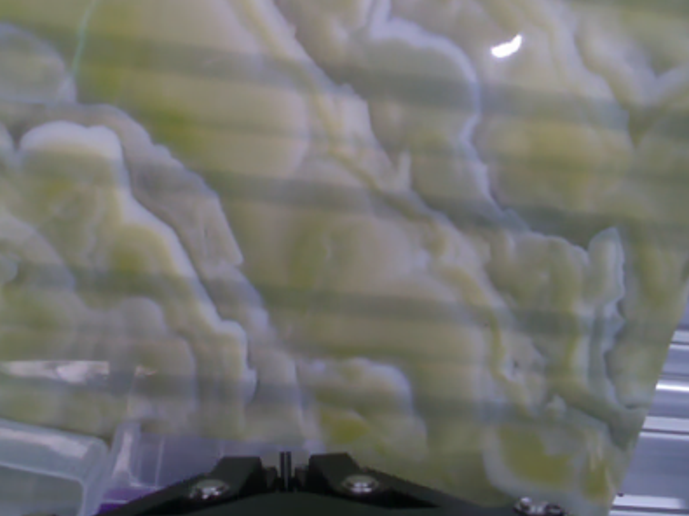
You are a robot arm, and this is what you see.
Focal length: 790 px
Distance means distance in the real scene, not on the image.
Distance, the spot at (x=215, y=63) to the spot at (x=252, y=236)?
6.0 cm

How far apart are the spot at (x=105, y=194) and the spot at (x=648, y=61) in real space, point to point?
18.4 cm

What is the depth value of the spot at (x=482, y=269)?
28.7 cm

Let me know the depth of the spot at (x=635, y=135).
27.5 cm

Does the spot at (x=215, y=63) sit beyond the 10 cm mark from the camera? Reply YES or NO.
YES

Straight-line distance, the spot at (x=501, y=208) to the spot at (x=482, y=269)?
2.4 cm

